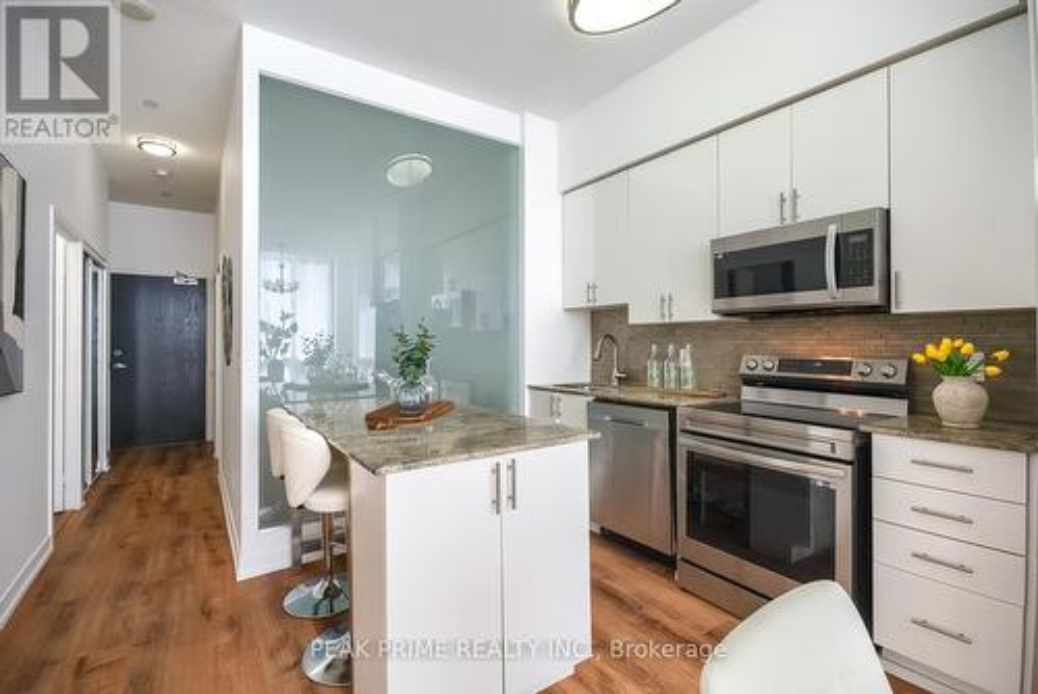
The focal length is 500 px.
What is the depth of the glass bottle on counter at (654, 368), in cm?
339.3
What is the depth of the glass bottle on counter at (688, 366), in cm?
318.1
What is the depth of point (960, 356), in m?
1.810
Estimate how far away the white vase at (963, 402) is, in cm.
177.0
